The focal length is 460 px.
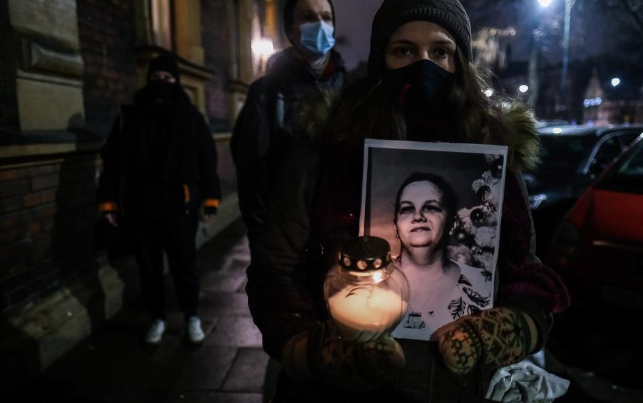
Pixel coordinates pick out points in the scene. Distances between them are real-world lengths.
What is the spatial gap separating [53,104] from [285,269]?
2.79 metres

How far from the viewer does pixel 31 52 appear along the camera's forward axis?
2885mm

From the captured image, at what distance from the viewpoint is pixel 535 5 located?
18500 millimetres

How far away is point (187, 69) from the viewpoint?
5680 mm

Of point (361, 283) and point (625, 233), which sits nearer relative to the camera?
point (361, 283)

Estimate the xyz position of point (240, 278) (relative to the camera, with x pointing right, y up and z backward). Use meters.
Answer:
(-0.86, -0.82, -4.82)

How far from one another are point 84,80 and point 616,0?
13.3m

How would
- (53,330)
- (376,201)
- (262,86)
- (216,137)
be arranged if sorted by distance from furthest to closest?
(216,137) → (53,330) → (262,86) → (376,201)

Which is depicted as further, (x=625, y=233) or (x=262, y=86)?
(x=625, y=233)

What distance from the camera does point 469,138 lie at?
1117mm

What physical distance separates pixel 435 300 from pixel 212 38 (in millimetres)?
7028

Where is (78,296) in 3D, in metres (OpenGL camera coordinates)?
(-1.79, -0.70, -3.37)

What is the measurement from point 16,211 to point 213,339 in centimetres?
158

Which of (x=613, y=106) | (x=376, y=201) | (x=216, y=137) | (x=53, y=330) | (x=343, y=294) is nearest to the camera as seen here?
(x=343, y=294)

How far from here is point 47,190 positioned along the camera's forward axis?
3.10 m

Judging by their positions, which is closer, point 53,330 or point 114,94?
point 53,330

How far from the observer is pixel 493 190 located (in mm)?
1027

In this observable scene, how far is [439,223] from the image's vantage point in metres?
1.01

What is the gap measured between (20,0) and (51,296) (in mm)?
1925

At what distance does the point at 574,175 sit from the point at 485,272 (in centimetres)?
512

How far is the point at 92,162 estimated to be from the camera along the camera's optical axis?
3.62 metres

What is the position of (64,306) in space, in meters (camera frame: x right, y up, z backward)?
(-1.79, -0.74, -3.19)

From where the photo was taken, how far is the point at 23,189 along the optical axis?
2.86 meters
